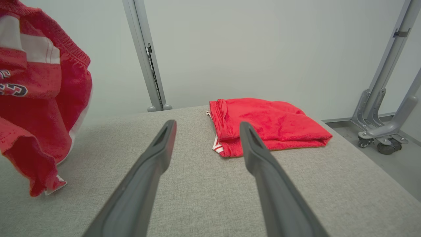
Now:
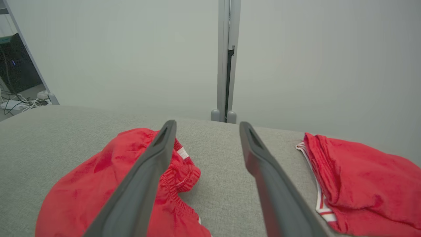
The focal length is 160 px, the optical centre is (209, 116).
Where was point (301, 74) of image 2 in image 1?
[214, 59]
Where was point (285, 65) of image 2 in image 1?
[199, 53]
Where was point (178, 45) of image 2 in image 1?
[94, 50]
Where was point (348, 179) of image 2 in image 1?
[231, 120]
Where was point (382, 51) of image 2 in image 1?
[267, 29]
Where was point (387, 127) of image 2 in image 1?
[289, 88]
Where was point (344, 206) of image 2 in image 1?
[227, 138]
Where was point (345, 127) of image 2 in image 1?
[261, 96]
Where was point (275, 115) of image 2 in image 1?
[205, 99]
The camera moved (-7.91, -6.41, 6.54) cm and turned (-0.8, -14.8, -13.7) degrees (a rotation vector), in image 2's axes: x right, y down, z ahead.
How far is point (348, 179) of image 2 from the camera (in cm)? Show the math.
In image 1: (231, 120)
Lens distortion: too large to triangulate
Depth by eye ≈ 21.0 cm
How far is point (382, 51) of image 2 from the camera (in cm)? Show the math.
In image 1: (267, 29)
Lens distortion: too large to triangulate
Depth by eye ≈ 44.4 cm
